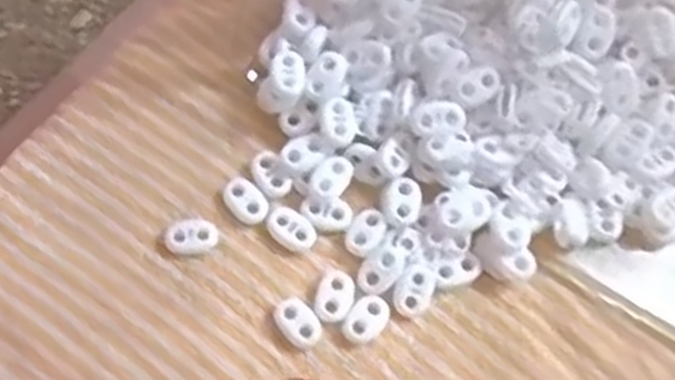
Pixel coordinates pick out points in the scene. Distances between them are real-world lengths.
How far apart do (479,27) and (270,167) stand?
0.109 metres

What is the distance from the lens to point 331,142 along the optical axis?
392 millimetres

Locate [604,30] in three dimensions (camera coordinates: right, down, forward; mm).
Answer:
(111, -67, 404)

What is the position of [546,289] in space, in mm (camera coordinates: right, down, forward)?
(87, 43, 394)

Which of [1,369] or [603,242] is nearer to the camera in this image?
[1,369]

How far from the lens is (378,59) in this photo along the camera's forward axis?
0.395 m

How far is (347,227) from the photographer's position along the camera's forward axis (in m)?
0.389

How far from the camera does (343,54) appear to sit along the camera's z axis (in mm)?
397

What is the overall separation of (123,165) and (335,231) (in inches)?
3.91

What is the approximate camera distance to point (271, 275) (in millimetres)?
382

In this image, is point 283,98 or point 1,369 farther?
point 283,98

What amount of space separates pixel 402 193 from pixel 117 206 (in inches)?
4.93

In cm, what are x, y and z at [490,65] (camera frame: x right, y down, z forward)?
(6.4, -5.3, 39.8)

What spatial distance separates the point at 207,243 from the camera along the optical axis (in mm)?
379

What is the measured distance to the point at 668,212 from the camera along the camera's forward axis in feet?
1.297

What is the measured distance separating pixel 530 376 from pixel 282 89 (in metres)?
0.160

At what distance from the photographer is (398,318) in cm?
37.7

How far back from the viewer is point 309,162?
389 millimetres

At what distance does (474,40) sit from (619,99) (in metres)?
0.065

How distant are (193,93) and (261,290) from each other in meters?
0.097
